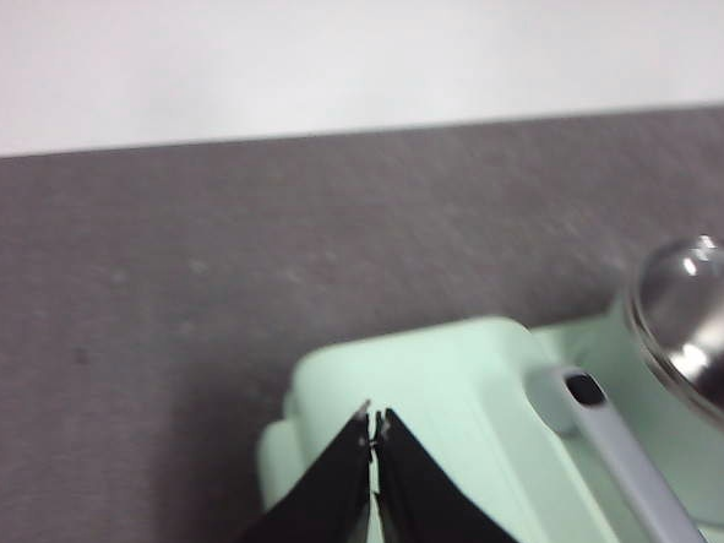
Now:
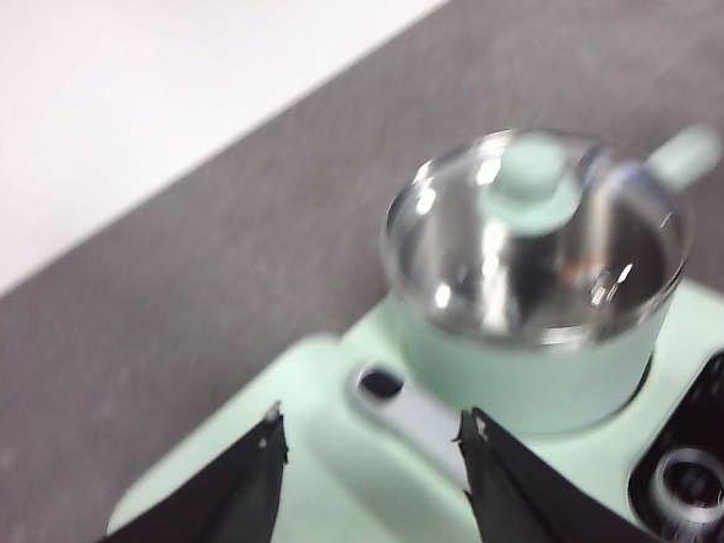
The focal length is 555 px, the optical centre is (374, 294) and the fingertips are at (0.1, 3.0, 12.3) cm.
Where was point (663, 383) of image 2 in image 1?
out of view
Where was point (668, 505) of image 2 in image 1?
out of view
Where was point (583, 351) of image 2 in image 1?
out of view
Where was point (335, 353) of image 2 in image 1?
[529, 341]
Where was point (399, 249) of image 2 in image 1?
[640, 292]
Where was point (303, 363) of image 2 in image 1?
[493, 334]
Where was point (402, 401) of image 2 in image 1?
[601, 414]
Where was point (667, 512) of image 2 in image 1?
out of view
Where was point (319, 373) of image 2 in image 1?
[508, 349]
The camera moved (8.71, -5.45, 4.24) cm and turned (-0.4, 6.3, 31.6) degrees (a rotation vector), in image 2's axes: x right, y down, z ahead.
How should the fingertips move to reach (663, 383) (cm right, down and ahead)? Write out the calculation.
Same point in image 1: out of view, so can't triangulate
Depth by eye ≈ 32.5 cm
Right of the camera ≈ 16.8 cm
Down from the camera ≈ 5.1 cm
Offset = (right, down, depth) − fingertips = (16.8, 5.1, 32.5) − (0.1, 3.0, 12.3) = (16.7, 2.1, 20.2) cm
Between the fingers? no
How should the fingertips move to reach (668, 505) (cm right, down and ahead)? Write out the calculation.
Same point in image 1: out of view, so can't triangulate
Depth by eye ≈ 26.9 cm
Right of the camera ≈ 14.1 cm
Down from the camera ≈ 10.1 cm
Offset = (right, down, depth) − fingertips = (14.1, 10.1, 26.9) − (0.1, 3.0, 12.3) = (14.0, 7.1, 14.6) cm
Between the fingers? no
